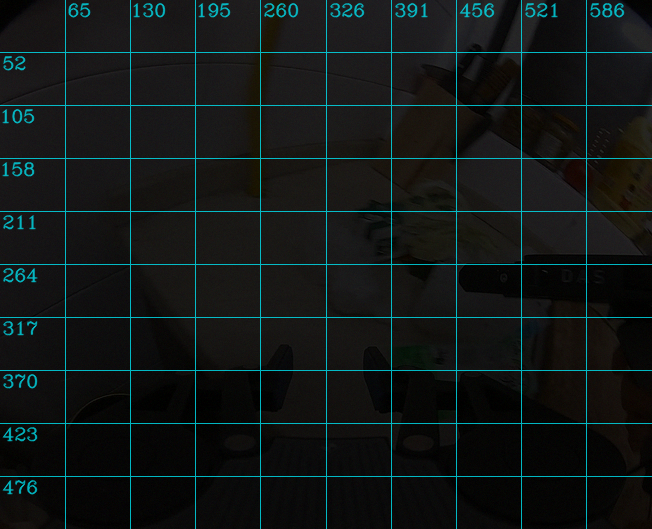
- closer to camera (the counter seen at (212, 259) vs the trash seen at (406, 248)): the counter
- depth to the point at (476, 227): 0.325 m
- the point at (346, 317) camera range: 0.275 m
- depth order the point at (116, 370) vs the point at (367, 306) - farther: the point at (116, 370)
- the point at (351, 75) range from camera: 0.427 m
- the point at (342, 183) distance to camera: 0.482 m
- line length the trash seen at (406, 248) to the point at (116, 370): 0.487 m
